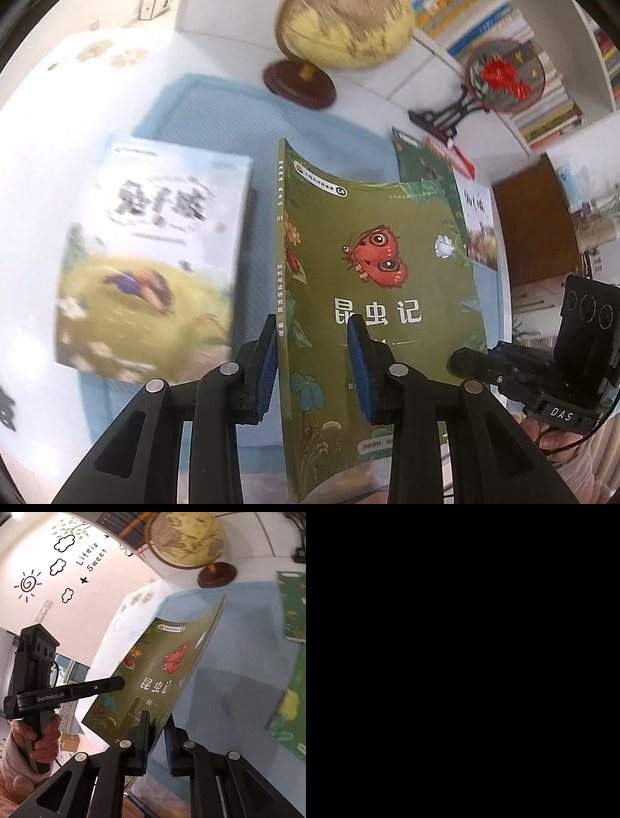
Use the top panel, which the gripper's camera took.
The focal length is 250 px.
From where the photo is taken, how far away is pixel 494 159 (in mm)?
595

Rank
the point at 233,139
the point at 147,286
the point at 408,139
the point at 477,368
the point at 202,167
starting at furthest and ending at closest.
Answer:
1. the point at 408,139
2. the point at 233,139
3. the point at 202,167
4. the point at 147,286
5. the point at 477,368

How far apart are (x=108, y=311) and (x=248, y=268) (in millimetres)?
144

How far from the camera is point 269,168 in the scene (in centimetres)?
29.0

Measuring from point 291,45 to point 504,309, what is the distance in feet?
2.319

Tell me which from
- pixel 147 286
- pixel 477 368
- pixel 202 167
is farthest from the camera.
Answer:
pixel 202 167

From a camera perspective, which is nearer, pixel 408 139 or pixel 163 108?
pixel 163 108

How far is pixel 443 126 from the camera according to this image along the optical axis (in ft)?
1.685

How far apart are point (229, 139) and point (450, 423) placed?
0.325 m

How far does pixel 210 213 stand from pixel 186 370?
0.443 feet

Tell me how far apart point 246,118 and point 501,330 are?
67.0cm

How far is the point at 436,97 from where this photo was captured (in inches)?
17.75

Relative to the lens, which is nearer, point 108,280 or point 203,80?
point 108,280

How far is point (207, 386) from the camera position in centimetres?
6.4

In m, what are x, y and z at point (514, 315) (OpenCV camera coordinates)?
(1.506, 0.459, 1.365)

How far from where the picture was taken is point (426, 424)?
49 mm

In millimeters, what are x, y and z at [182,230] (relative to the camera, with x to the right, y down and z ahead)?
(-109, -19, 197)

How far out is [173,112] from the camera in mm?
251

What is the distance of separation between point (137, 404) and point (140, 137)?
291mm

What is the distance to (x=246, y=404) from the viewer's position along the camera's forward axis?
6.3cm

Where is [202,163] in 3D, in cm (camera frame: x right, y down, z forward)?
(-10.4, -8.6, 21.9)

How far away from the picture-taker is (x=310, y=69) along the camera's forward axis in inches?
13.56

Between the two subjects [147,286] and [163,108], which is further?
[163,108]
